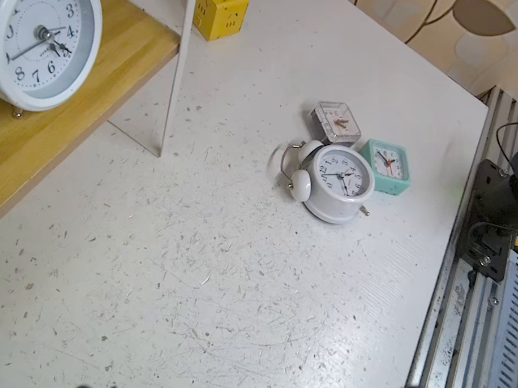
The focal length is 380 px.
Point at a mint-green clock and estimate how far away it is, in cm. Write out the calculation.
Pixel: (386, 155)
Opposite edges: (379, 141), (399, 193)
Apparent span = √((399 - 379)² + (193 - 141)²) = 56 px
Physical span ≈ 7.3 cm
Depth = focal length × physical span / apparent span = 380 × 7.3 / 56 = 49.5 cm
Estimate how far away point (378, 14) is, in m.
0.78
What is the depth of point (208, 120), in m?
0.48
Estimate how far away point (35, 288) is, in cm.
33.9
